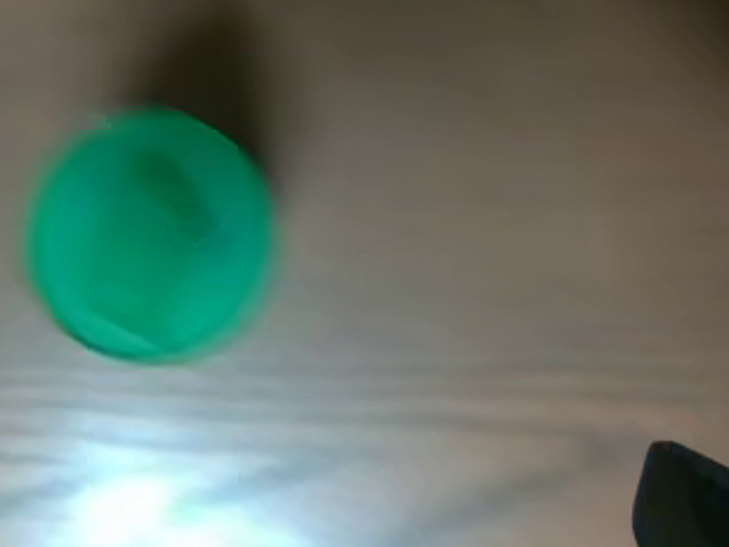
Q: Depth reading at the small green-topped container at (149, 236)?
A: 18.4cm
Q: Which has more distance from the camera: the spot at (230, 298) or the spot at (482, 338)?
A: the spot at (482, 338)
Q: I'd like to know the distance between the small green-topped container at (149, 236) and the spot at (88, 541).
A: 15.3cm
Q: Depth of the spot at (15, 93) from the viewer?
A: 25.8cm
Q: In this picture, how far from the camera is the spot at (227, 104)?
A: 27.0cm
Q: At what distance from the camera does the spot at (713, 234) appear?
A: 29.9cm
